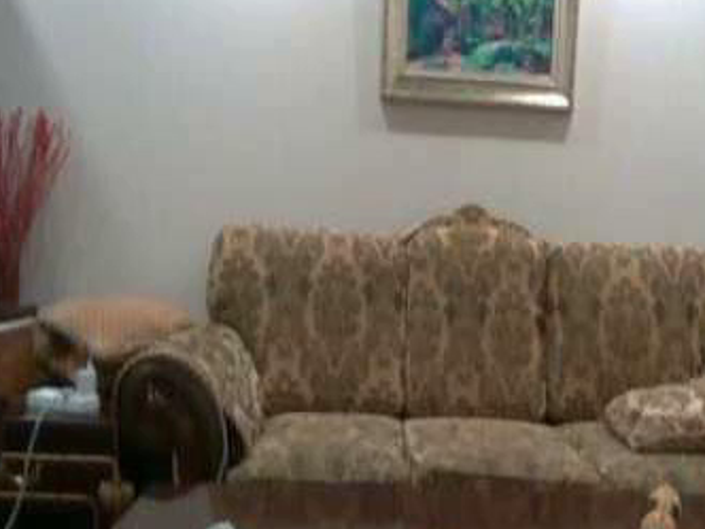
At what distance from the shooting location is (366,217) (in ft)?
9.55

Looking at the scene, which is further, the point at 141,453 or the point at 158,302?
the point at 158,302

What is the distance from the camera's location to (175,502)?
4.692 ft

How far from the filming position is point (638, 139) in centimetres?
288.1

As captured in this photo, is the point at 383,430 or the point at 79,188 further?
the point at 79,188

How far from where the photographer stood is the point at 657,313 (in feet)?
8.31

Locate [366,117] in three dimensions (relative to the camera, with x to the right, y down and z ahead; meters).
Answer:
(0.061, -0.447, 2.906)

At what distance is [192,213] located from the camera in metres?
2.92

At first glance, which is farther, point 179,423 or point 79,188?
point 79,188

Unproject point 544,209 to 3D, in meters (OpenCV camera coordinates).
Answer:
(0.813, -0.173, 2.897)

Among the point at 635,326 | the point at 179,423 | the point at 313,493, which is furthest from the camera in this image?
the point at 635,326

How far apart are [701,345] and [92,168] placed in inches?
97.17

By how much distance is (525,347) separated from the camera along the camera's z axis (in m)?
2.56

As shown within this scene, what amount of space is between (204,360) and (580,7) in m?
1.88

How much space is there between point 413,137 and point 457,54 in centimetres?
31.2

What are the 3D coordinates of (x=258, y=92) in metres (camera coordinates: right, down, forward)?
(-0.380, -0.519, 2.913)

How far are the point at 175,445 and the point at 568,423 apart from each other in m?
1.41

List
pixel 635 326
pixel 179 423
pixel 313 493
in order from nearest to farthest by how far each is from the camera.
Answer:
pixel 313 493
pixel 179 423
pixel 635 326

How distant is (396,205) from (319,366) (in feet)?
2.17

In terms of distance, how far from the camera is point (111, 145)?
292.6 cm

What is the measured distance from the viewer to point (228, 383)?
7.167ft

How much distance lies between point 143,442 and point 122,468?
0.367 ft

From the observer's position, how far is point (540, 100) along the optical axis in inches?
112.56
